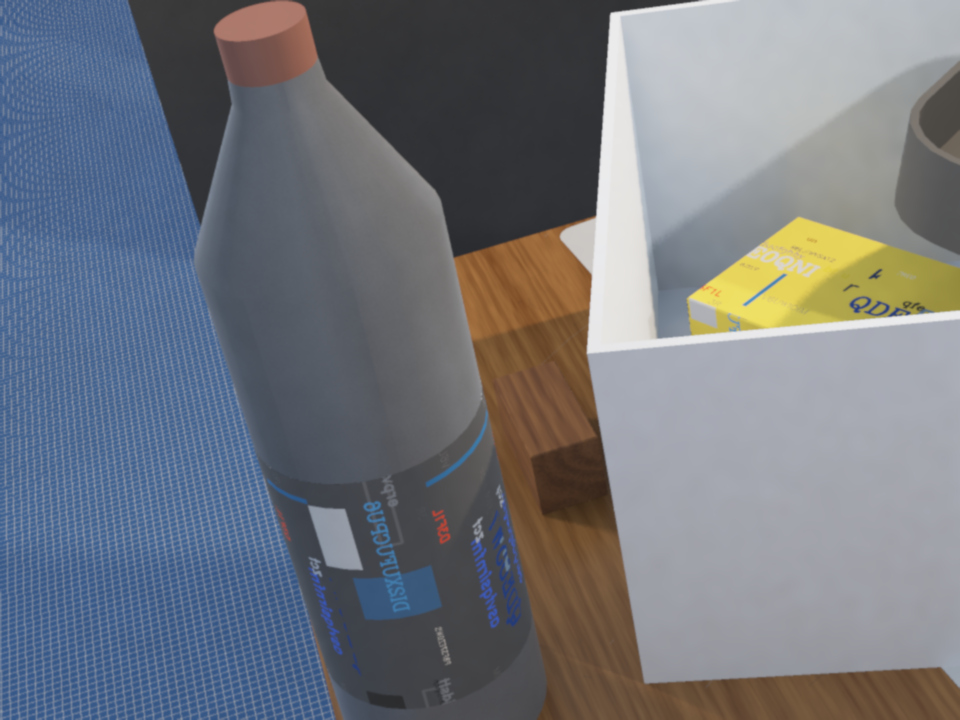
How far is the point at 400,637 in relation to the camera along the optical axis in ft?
1.998

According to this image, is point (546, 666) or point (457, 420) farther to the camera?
point (546, 666)

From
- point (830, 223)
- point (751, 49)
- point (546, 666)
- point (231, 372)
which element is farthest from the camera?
point (830, 223)

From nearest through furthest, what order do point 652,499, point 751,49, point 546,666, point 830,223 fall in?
1. point 652,499
2. point 546,666
3. point 751,49
4. point 830,223

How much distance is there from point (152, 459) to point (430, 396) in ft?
5.521

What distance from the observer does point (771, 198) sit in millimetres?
869

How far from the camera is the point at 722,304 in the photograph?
77.3cm

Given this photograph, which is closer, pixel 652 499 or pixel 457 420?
pixel 457 420

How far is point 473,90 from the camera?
4.055ft

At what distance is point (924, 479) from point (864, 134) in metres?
0.296

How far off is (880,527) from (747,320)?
0.556ft

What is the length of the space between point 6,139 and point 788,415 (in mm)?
2805

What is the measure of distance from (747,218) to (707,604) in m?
0.297

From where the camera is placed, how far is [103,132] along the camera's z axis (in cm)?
309.7

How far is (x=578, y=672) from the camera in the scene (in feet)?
2.251

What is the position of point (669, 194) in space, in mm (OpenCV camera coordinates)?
(103, -90, 874)

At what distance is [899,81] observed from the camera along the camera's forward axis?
2.701 ft

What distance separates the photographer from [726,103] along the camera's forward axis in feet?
2.754

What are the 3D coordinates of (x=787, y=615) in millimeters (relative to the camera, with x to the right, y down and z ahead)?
(123, 102, 644)

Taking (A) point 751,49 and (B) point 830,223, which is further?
(B) point 830,223

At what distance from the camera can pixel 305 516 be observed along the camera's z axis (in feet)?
1.918

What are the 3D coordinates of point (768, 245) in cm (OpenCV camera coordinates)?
(14.5, -5.7, 80.8)

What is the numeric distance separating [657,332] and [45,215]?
2.170 m
